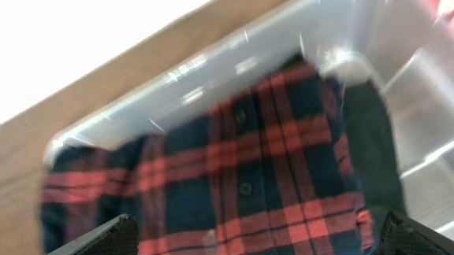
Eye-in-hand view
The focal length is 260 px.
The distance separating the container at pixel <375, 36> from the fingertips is 28 cm.
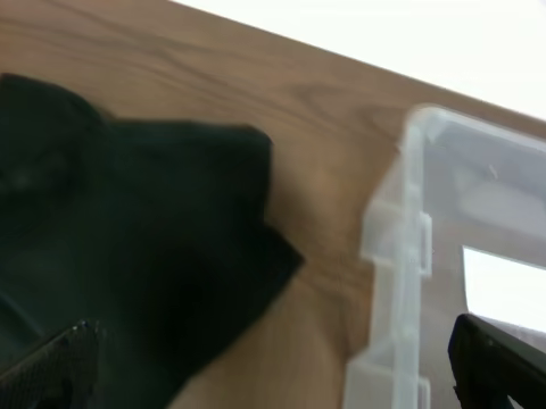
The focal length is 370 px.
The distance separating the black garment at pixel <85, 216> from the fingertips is 20 cm.
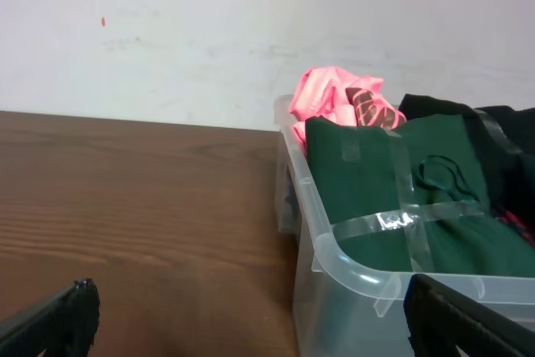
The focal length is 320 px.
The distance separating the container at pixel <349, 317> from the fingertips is 11 cm.
